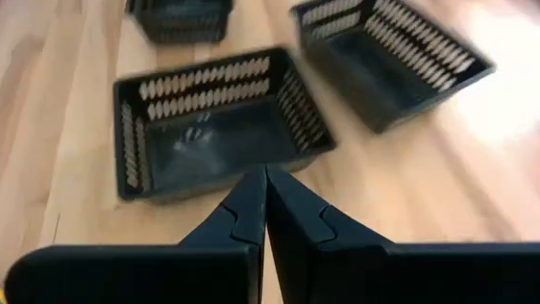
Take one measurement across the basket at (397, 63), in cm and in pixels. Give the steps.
Real size ≈ 11.5 cm
Opposite edges: (337, 88), (421, 14)
Size in the image = √((421 - 337)² + (88 - 14)²) = 112 px
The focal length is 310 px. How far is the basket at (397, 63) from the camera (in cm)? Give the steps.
Distance = focal length · real size / size in the image = 310 · 11.5 / 112 = 31.8 cm
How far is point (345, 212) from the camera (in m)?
0.248
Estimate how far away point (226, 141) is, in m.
0.289
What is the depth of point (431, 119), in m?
0.295
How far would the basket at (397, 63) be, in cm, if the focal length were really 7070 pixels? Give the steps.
Distance = focal length · real size / size in the image = 7070 · 11.5 / 112 = 725.9 cm
